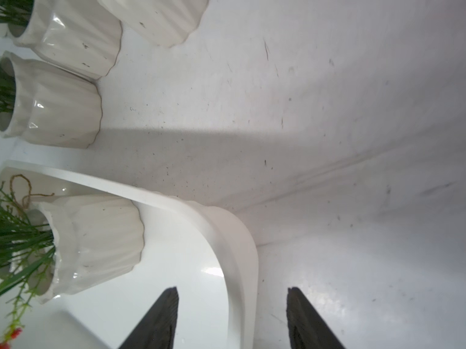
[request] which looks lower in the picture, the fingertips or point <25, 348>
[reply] In the picture, point <25, 348> appears lower than the fingertips.
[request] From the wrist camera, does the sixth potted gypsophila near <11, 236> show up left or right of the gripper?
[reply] The answer is left.
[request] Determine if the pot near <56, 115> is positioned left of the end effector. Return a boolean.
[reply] True
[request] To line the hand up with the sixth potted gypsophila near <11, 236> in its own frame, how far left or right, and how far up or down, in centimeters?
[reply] It's 18.4 centimeters to the left and 2.6 centimeters down in the gripper's frame.
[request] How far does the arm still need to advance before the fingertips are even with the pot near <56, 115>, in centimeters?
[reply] Around 17.4 centimeters to go.
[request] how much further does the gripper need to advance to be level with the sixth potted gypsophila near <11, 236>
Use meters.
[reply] Looks like 0.069 meters.
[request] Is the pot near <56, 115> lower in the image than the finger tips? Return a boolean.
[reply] False.
